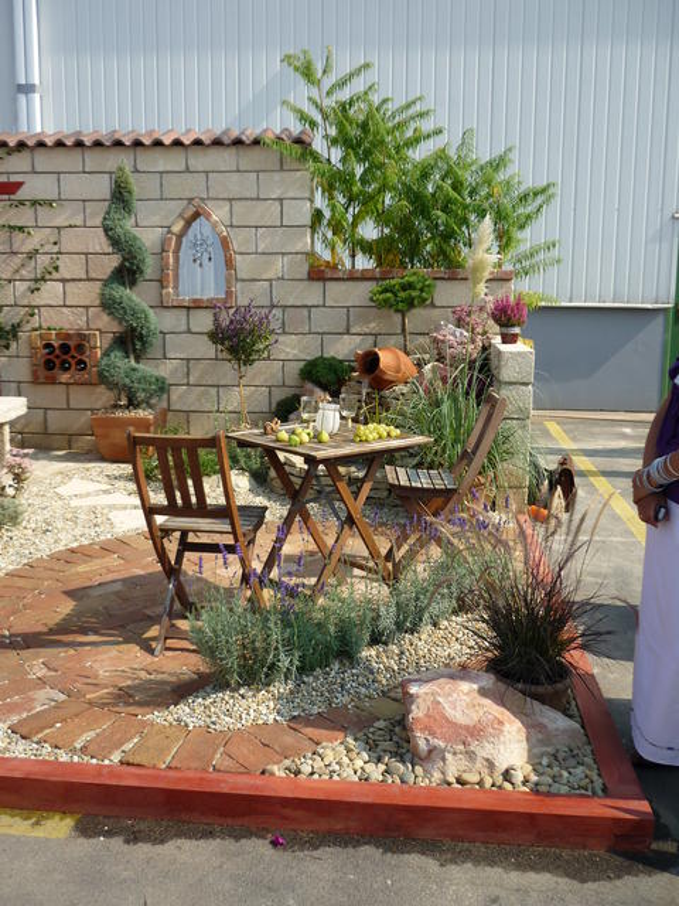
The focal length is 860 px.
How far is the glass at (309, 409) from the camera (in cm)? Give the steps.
Edges: (309, 396), (307, 426)
Actual size ≈ 16.0 cm
Size in pixels = √((309 - 307)² + (426 - 396)²) = 30 px
Distance = focal length · actual size / size in pixels = 860 · 16.0 / 30 = 458.7 cm
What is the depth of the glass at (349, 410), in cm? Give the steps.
Edges: (350, 393), (349, 427)
Actual size ≈ 16.6 cm
Size in pixels = √((350 - 349)² + (427 - 393)²) = 34 px
Distance = focal length · actual size / size in pixels = 860 · 16.6 / 34 = 419.9 cm
